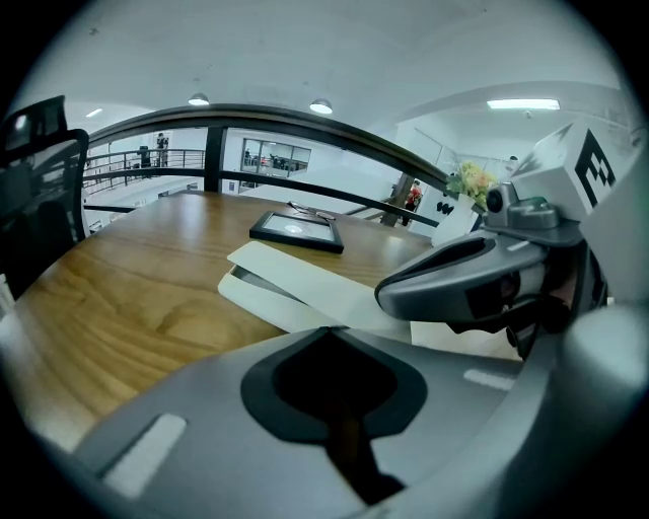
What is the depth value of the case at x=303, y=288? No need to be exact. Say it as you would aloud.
Five inches
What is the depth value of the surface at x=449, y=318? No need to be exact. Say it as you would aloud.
Three inches
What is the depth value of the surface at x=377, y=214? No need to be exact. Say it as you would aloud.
Eighty-five inches
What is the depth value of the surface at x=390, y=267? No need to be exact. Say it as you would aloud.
Ten inches
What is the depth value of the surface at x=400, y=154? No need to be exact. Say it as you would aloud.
Eighteen inches
